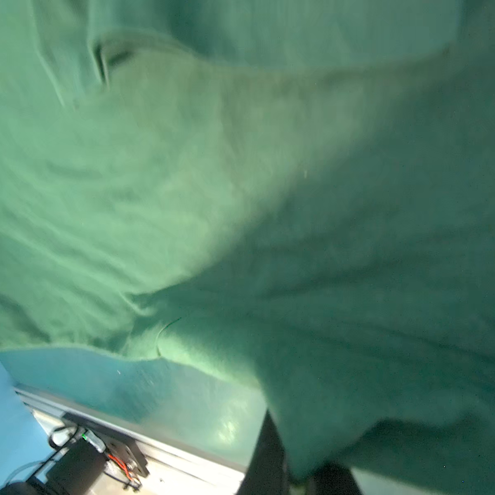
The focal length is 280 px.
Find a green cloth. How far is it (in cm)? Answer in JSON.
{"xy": [392, 239], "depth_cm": 11.9}
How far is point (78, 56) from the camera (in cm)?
14.3
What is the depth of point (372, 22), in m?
0.091
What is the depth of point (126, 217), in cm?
18.5
